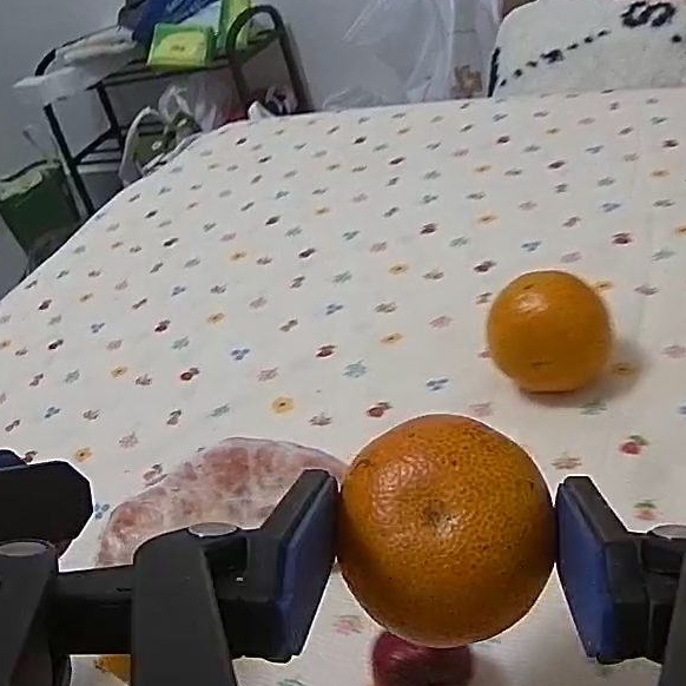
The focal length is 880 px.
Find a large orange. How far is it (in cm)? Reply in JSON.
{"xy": [448, 521], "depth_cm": 12.5}
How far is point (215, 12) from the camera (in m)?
1.83
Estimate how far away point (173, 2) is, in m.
1.81
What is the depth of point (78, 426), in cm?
32.0
